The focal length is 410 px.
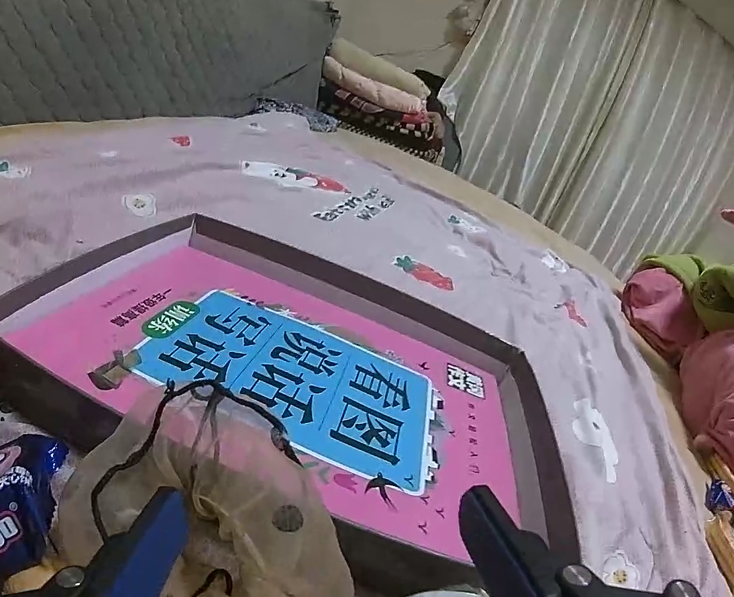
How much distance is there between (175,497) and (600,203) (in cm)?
296.0

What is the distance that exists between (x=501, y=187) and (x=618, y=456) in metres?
2.60

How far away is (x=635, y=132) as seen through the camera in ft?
7.16

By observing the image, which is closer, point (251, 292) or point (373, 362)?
point (373, 362)

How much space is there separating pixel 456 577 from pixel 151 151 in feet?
2.03

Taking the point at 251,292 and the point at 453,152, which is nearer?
the point at 251,292

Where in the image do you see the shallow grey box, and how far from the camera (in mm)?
(531, 381), 291 mm

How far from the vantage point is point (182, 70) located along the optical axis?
2.960 feet

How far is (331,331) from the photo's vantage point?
294mm

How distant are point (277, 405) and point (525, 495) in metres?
0.15

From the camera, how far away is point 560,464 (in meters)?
0.20

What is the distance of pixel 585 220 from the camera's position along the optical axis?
2.51 m

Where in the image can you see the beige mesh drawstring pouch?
[222, 556]

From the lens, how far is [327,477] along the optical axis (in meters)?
0.17

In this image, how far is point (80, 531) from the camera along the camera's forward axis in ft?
0.25

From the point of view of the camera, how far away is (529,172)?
2.52 meters

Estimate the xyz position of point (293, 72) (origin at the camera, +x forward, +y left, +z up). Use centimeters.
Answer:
(148.2, 26.5, 93.6)

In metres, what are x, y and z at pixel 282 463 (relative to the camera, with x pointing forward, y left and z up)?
(0.108, 0.024, -0.046)

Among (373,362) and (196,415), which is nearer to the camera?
(196,415)
